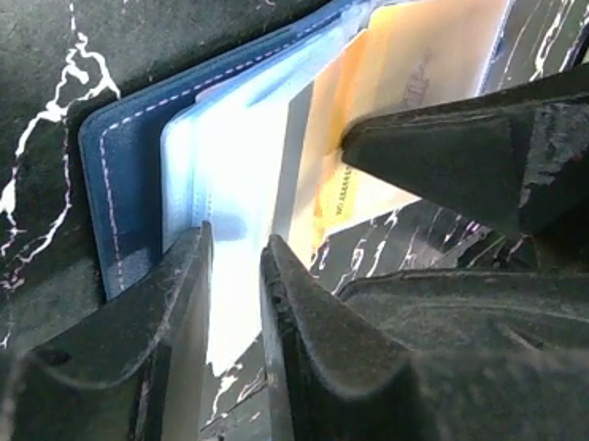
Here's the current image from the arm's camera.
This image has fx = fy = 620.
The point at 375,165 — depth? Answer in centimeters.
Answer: 19.8 centimeters.
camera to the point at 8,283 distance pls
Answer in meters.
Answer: 0.127 meters.
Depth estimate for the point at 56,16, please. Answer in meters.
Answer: 0.099 meters.
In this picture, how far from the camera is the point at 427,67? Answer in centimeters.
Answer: 19.7 centimeters.
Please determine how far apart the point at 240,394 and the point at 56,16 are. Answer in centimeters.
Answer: 20.6 centimeters.
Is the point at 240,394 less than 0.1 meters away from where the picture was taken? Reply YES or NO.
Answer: NO.
